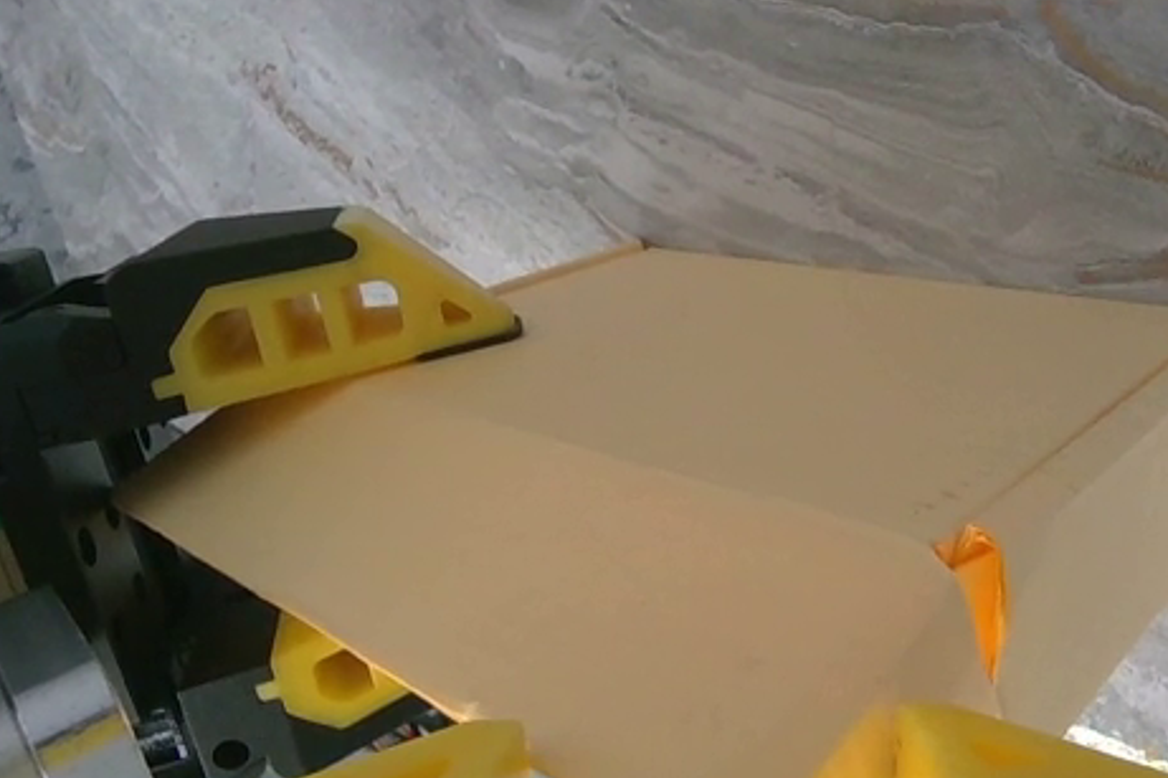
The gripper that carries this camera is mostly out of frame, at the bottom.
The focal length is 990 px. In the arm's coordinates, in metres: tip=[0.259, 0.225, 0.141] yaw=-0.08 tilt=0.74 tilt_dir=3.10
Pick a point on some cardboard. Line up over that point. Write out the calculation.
Cardboard: at (644, 530)
Spot straight below the gripper: (706, 760)
Offset right in the image ~ -0.026 m
Offset up in the image ~ 0.005 m
Image right, in the arm's axes = (cos(yaw), sin(yaw)) = (cos(-0.08), sin(-0.08)) = (0.997, -0.080)
Image up, in the arm's axes = (-sin(yaw), cos(yaw)) = (0.080, 0.997)
Move = offset right * image right + offset up * image up = -0.026 * (0.997, -0.080) + 0.005 * (0.080, 0.997) = (-0.026, 0.007) m
Goal = tip + move = (0.259, 0.225) + (-0.026, 0.007) = (0.233, 0.232) m
Length of the move = sqrt((-0.026)**2 + 0.007**2) = 0.027 m
Lined up before moving (within 0.02 m)? 0.027 >= 0.02, so no
